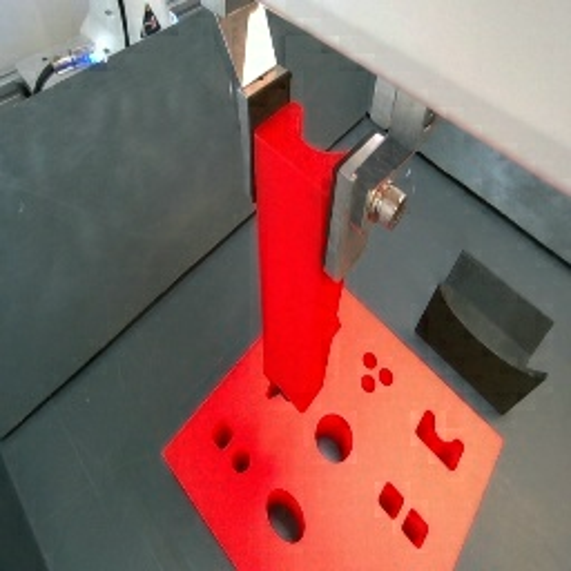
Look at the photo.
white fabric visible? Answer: No
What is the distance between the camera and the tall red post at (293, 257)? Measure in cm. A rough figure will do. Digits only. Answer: 15
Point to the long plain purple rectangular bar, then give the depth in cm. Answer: Can't see any long plain purple rectangular bar
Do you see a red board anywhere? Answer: Yes
